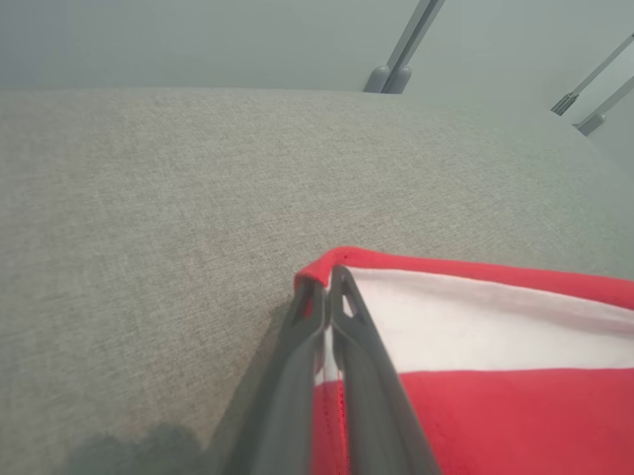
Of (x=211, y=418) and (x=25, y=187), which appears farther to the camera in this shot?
(x=25, y=187)

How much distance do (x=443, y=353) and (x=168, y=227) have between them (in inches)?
5.31

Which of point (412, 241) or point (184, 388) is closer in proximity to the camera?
point (184, 388)

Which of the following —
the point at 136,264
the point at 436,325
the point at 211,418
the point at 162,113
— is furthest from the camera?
the point at 162,113

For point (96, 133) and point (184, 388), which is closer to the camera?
point (184, 388)

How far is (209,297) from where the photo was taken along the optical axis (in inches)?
4.89

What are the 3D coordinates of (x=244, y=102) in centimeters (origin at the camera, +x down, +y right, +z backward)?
(-8.8, -4.7, -21.7)

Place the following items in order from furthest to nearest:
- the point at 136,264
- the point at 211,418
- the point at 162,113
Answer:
the point at 162,113, the point at 136,264, the point at 211,418

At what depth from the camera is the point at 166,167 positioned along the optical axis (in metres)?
0.16

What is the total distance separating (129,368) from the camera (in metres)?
0.10

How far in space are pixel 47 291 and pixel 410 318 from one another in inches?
5.57

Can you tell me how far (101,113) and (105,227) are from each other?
0.08 meters

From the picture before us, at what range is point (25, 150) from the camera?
138 mm

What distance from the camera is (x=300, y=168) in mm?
195

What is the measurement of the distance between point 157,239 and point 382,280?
10.0cm

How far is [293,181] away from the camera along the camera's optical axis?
185 millimetres

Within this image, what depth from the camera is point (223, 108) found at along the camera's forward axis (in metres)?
0.20

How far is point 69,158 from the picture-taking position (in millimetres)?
143

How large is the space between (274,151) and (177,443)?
15.2 cm

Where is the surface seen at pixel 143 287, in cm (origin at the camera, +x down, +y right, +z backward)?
(1.8, -6.2, -11.8)

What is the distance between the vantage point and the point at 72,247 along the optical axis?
118 mm

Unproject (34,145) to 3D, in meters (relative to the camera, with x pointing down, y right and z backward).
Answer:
(-0.039, -0.120, -0.141)

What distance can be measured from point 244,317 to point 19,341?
0.07 metres
